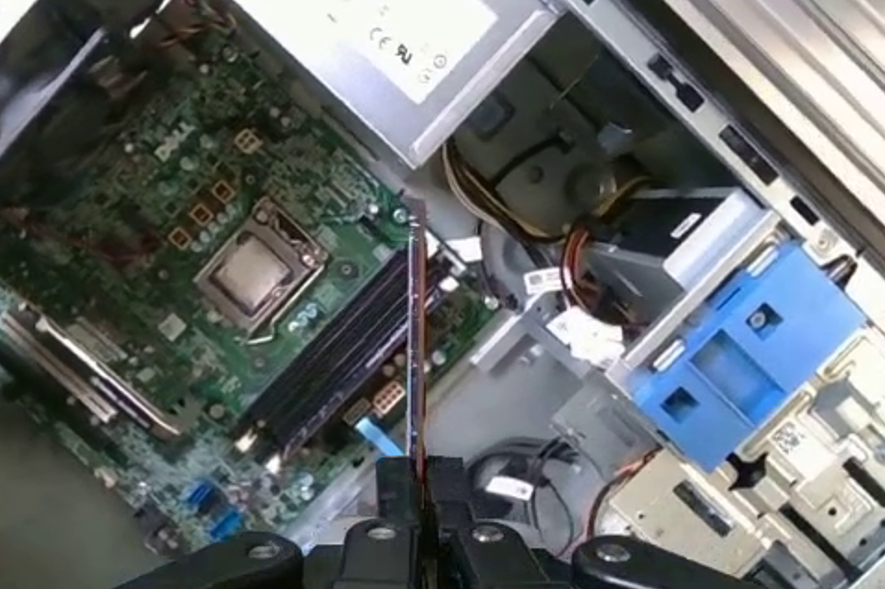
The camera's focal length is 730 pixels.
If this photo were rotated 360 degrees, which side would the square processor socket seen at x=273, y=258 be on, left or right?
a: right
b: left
b
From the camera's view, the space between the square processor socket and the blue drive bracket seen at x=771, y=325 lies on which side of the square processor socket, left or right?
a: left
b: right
b
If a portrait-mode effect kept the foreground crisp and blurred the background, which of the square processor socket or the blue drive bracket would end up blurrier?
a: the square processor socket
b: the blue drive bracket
a
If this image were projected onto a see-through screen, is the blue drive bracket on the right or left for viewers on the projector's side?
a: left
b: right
b
